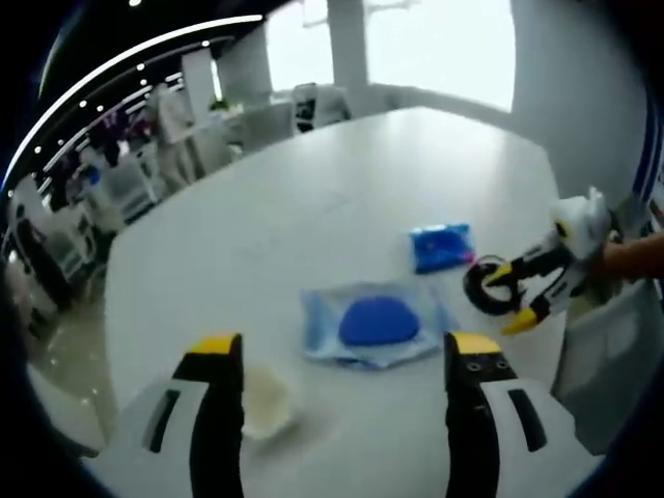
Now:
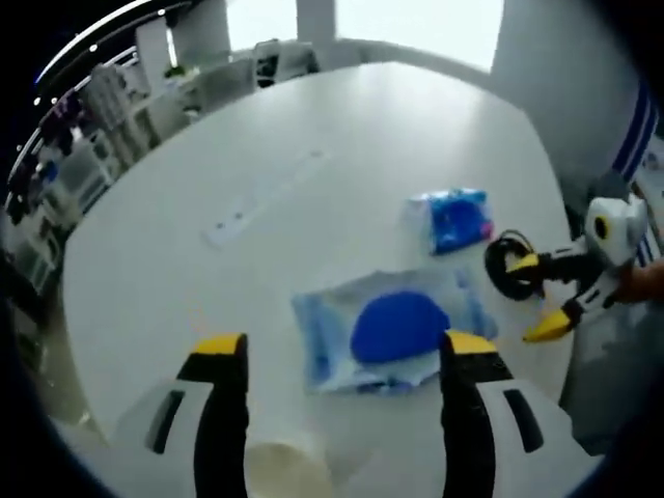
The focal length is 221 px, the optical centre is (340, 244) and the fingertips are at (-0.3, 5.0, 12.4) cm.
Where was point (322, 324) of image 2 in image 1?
[319, 313]
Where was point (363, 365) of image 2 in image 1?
[346, 346]
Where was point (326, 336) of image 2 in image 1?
[321, 321]
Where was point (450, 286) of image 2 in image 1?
[423, 295]
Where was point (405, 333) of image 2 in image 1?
[380, 325]
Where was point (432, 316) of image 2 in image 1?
[405, 316]
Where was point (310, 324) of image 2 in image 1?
[311, 312]
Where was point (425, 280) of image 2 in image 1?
[403, 290]
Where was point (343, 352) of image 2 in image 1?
[332, 335]
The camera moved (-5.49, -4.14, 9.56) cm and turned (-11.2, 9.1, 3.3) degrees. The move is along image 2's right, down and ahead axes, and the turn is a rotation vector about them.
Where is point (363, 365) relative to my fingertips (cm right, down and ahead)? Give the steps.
In image 1: (346, 346)
Lens distortion: too large to triangulate
Estimated depth ≈ 19.1 cm
Right of the camera ≈ 2.2 cm
Down from the camera ≈ 11.8 cm
From the fingertips = (right, down, depth) - fingertips = (2.2, 11.8, 19.1) - (-0.3, 5.0, 12.4) = (2.5, 6.8, 6.7) cm
Between the fingers? no
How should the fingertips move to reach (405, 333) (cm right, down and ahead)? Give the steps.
In image 1: (380, 325)
Lens distortion: small
Corrected for the turn = (380, 325) rotated by (11.2, -9.1, -3.3) degrees = (346, 276)
Shift in x = 346 - 405 = -59 px
Pixels from centre = 346 - 340 = 6 px
Depth = (focal length × move right - pixels from centre × move ahead) / shift = (221 × (-5.49) - 6 × 9.56) / (-59) = (-1213.29 - 57.36) / (-59) = -1270.65 / (-59) = 21.5 cm
Right of the camera ≈ 6.9 cm
Down from the camera ≈ 9.5 cm
From the fingertips = (right, down, depth) - fingertips = (6.9, 9.5, 21.5) - (-0.3, 5.0, 12.4) = (7.2, 4.5, 9.1) cm
Between the fingers? no
